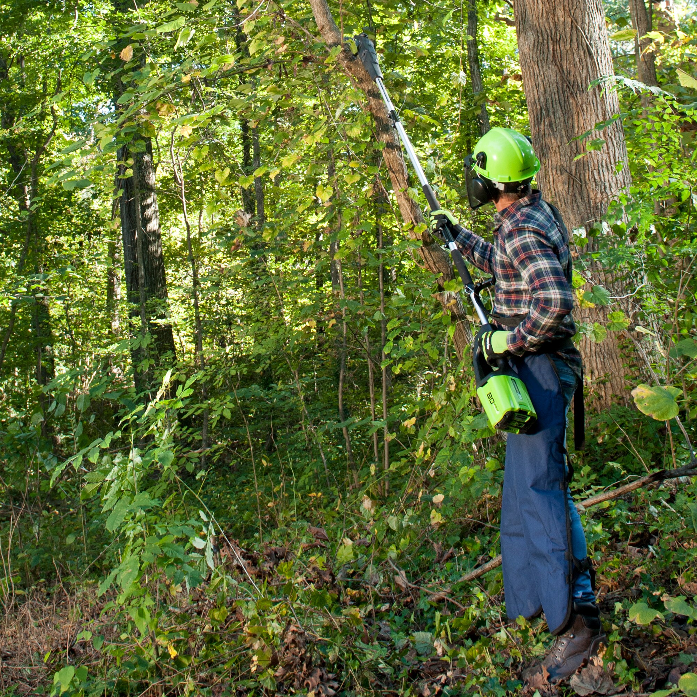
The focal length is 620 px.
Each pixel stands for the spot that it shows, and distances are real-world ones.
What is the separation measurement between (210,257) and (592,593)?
7408 millimetres

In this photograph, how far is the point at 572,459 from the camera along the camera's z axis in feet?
15.3

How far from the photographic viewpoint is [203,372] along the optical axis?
5199mm

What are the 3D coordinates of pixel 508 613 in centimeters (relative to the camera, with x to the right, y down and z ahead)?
(80, 132, 307)

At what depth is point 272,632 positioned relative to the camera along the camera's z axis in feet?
10.5

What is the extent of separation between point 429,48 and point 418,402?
4.13 m

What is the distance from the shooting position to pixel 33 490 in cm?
696

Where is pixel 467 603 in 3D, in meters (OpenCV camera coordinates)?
(0.69, 1.48, 3.57)

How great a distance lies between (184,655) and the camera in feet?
10.8

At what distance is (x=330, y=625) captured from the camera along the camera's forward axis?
3.33 metres

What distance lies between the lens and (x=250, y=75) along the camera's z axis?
529 centimetres

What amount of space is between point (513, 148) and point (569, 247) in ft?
7.73

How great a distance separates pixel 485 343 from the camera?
9.96ft

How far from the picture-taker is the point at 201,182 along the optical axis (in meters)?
10.0

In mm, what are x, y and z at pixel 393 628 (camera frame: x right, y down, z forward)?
(252, 1576, 3480)

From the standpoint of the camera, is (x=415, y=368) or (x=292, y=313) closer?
(x=415, y=368)

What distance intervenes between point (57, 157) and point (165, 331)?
213 inches

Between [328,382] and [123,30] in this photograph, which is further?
[328,382]

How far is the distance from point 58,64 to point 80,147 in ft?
21.8

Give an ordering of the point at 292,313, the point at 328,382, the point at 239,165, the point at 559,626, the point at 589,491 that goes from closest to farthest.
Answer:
1. the point at 559,626
2. the point at 589,491
3. the point at 239,165
4. the point at 292,313
5. the point at 328,382

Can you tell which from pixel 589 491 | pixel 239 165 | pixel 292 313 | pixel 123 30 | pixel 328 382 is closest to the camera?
pixel 589 491

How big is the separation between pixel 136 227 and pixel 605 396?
816cm

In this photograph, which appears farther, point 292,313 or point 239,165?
point 292,313
